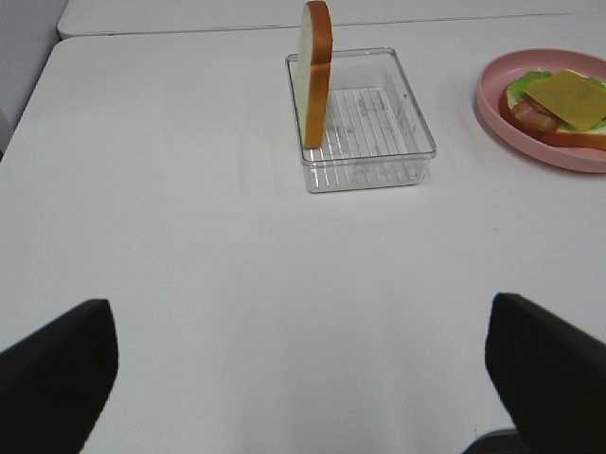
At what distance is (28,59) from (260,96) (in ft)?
0.988

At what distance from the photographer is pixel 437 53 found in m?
0.657

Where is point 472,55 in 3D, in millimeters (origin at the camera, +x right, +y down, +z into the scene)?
(237, -210, 654)

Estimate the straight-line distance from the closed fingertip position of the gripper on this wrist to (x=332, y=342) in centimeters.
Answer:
27.3

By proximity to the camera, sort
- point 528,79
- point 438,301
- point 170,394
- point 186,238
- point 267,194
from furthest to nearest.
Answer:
point 528,79, point 267,194, point 186,238, point 438,301, point 170,394

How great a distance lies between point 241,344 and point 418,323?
0.147 metres

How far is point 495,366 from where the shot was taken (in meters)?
0.117

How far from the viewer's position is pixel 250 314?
1.301 ft

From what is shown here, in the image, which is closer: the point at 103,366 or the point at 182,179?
the point at 103,366

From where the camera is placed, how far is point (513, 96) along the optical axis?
1.799 feet

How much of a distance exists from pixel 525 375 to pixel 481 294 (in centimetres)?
32.7

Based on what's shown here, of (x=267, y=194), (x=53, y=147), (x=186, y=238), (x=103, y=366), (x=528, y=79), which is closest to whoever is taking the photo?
(x=103, y=366)

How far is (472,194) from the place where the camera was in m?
0.487

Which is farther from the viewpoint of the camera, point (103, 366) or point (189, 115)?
point (189, 115)

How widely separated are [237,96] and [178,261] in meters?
0.253

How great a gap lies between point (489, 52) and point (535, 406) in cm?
65.1

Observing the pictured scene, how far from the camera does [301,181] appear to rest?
19.61 inches

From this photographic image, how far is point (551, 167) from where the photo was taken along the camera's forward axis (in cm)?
51.1

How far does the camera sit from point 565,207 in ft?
1.558

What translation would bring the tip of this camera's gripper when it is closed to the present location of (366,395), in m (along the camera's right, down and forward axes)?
(0.050, 0.111, 0.232)

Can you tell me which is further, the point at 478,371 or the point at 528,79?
the point at 528,79

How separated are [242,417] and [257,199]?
0.213m

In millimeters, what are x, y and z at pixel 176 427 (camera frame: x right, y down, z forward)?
(-89, 159, 339)

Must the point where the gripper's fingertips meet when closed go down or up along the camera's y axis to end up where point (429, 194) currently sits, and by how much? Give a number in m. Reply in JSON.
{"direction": "up", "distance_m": 0.044}

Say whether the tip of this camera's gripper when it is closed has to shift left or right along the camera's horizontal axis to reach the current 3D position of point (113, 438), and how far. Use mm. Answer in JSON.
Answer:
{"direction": "left", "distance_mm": 133}

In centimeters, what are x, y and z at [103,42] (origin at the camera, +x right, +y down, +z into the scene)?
(-28.1, -23.4, 67.2)

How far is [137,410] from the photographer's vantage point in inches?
13.64
